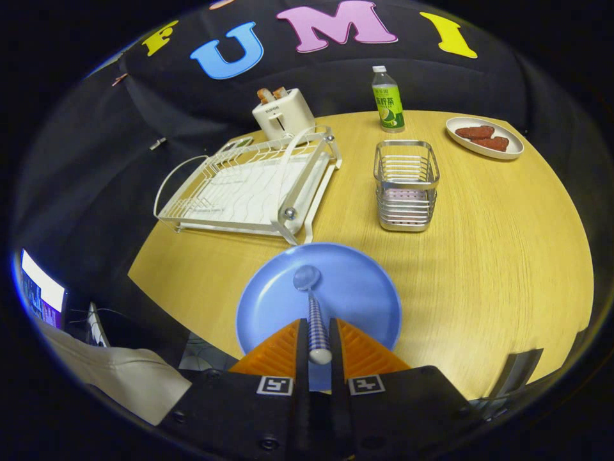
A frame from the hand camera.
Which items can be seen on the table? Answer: The table holds a dish rack, a toaster with bread, a green-labelled bottle, a metal wire basket, a dish of reddish-brown food, and a blue plate with a spoon above it.
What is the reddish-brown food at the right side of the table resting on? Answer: The reddish-brown food is resting on a white oval dish.
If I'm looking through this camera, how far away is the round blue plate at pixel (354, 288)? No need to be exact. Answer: about 9 in
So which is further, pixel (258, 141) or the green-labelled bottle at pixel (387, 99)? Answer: pixel (258, 141)
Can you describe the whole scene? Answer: A gripper with orange fingers is at a spoon over a blue plate on a light wooden table. Behind the plate are a white dish rack, a wire basket, a toaster, a bottle and a dish of food. Colourful letters hang on a dark curtain in the background.
